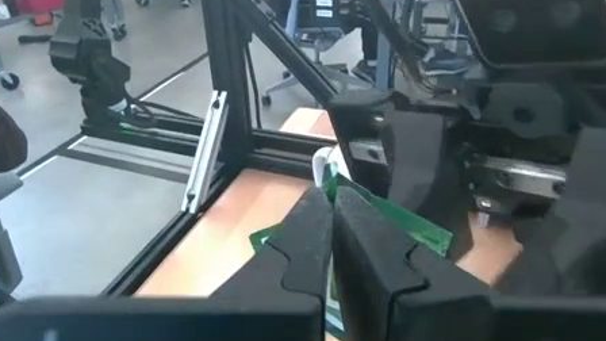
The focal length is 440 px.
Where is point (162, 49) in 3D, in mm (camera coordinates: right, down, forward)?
(-1348, -1162, 4092)

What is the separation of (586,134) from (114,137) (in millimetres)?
685

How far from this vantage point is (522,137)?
0.549ft

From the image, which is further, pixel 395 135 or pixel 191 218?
pixel 191 218

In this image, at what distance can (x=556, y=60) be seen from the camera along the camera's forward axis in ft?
0.492

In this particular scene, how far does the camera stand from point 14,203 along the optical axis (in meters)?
2.110

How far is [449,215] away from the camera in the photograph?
0.172 m

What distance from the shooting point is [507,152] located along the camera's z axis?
17.3 centimetres

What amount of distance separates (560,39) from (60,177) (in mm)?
2558

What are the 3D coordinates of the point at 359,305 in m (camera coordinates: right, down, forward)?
(0.010, 0.024, 0.079)

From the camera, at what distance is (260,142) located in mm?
620

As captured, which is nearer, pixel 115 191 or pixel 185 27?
pixel 115 191

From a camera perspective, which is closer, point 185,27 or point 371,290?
point 371,290

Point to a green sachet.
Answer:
(425,230)

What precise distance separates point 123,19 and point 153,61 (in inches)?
52.50

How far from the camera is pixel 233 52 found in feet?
1.731

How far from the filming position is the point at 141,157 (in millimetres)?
2438

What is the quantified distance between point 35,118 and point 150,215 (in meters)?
1.639
